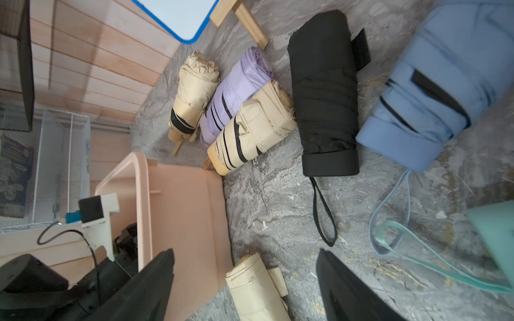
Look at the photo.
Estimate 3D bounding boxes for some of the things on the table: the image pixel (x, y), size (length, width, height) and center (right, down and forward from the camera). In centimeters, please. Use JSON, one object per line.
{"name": "black folded umbrella", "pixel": [325, 63], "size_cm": [20.8, 6.7, 3.9], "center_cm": [7.7, -3.0, 18.7]}
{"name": "beige folded umbrella", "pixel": [262, 121], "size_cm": [15.0, 5.5, 4.6], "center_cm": [-0.9, -2.8, 25.4]}

